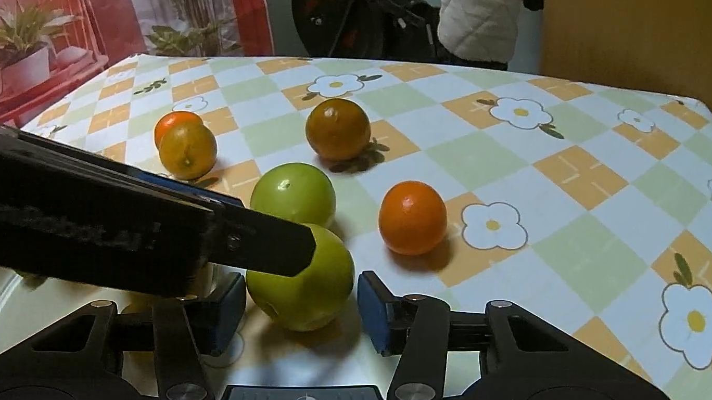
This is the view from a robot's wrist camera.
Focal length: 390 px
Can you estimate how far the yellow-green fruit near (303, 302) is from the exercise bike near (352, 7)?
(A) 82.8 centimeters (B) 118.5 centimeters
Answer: (B)
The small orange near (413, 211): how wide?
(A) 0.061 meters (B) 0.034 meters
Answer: (B)
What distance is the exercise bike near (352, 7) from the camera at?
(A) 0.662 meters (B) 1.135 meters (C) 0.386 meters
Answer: (B)
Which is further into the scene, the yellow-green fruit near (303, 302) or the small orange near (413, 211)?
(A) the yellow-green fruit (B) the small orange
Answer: (B)
